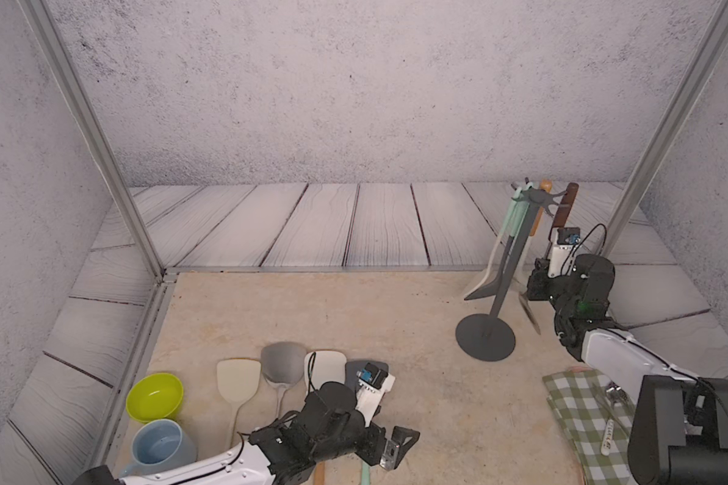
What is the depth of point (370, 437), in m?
0.708
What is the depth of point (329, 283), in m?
1.213
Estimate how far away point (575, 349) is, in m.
0.719
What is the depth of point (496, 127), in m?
0.978
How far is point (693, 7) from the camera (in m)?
0.805
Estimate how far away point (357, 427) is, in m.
0.704
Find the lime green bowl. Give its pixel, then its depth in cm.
(155, 396), 97.8 cm
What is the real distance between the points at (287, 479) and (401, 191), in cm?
73.2
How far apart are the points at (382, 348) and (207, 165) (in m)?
0.580
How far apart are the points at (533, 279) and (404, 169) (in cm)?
39.5
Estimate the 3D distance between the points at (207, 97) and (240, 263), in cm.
45.4
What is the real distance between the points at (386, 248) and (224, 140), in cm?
48.3
